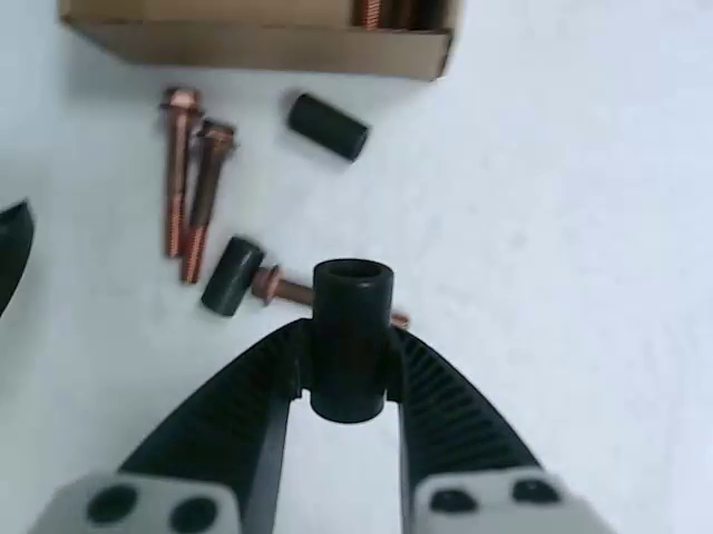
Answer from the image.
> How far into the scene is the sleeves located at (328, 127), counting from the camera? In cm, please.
21.7 centimeters
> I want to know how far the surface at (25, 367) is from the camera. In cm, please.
25.6 centimeters
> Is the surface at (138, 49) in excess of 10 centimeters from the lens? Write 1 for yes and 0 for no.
1
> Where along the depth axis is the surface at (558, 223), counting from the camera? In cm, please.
22.9 centimeters
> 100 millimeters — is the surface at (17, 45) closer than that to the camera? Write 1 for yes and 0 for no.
0
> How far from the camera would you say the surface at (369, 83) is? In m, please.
0.229 meters
